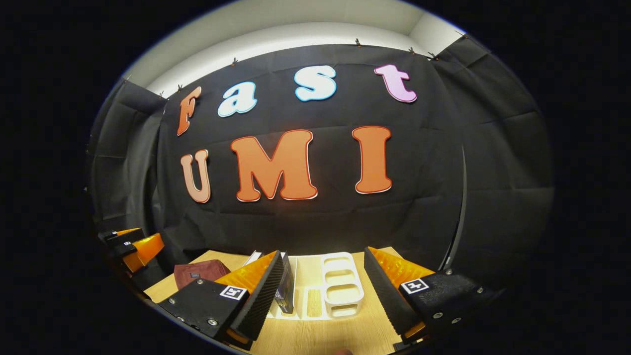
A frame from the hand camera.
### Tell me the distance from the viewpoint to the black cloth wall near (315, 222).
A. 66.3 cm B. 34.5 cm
A

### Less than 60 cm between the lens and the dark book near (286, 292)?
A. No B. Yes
B

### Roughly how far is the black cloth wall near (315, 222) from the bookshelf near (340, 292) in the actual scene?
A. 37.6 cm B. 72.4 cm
A

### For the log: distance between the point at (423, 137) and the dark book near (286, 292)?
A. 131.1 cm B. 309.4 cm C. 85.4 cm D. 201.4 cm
C

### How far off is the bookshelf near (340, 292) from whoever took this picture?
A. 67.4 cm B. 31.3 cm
B

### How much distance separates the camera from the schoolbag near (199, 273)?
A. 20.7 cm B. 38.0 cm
B

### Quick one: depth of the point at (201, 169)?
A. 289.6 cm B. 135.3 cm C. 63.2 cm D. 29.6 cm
C

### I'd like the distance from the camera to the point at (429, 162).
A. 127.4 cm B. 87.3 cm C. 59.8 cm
C

